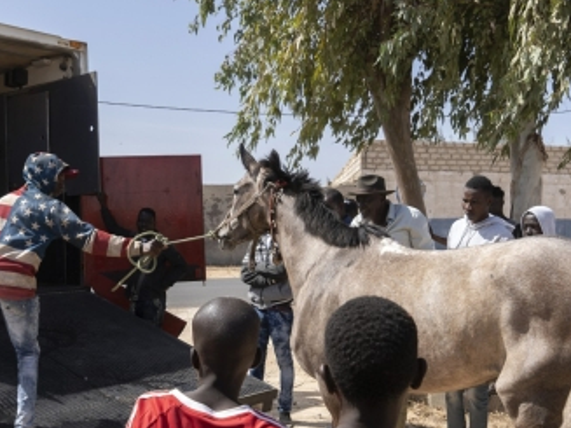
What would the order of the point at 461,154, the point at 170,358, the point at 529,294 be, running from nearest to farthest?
the point at 529,294
the point at 170,358
the point at 461,154

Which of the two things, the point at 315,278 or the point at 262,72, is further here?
the point at 262,72

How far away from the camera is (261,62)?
9888mm

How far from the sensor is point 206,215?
24920mm

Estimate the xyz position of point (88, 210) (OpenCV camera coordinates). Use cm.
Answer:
(-195, -3, 730)

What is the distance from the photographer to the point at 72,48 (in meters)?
7.09

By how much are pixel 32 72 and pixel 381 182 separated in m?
4.14

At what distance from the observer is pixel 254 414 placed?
1856 mm

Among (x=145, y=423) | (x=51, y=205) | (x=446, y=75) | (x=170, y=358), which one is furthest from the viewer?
(x=446, y=75)

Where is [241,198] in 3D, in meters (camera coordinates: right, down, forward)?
(-0.32, -0.11, 5.40)

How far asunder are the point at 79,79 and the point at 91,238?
2925mm

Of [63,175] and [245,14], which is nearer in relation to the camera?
[63,175]

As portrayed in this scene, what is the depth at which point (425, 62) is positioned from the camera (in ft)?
30.0

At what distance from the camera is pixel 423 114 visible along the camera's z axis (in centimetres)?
964

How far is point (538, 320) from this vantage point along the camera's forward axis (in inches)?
148

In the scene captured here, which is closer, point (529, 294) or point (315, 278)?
point (529, 294)

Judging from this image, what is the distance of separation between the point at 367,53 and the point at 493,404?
4.44m

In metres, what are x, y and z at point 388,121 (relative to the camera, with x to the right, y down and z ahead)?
(1.25, -1.12, 9.11)

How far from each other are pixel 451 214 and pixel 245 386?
2020 centimetres

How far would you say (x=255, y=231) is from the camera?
5.41m

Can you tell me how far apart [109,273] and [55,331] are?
131 centimetres

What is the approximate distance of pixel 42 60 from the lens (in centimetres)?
769

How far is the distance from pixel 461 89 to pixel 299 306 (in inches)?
220
